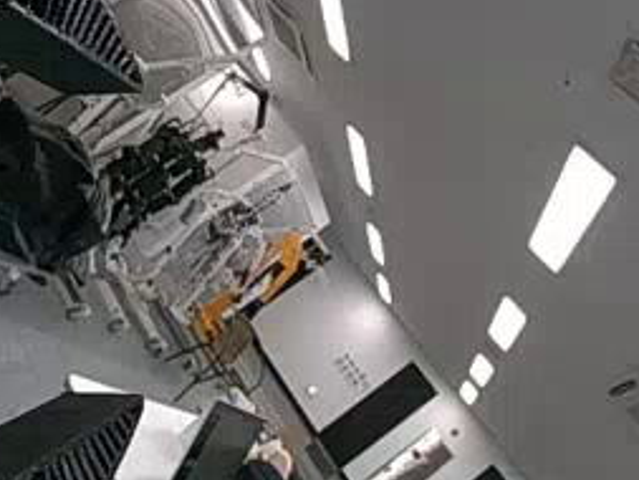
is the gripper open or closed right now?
Open, fingers spread apart
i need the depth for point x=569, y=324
13.2 ft
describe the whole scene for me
The camera is tilted in an indoor workspace, with dark ridged gripper fingers at the upper and lower left edges. Beyond them are an orange robot arm, light-colored metal framing, black equipment and a pale wall with dark panels. Rows of bright rectangular lights run across the grey ceiling on the right.
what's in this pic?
A tilted view of a lab-like room with an orange robot arm, metal framing and equipment on the left, and a grey ceiling with bright rectangular lights on the right.
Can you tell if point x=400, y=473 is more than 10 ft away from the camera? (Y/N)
Y
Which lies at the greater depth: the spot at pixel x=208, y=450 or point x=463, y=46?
Point x=463, y=46
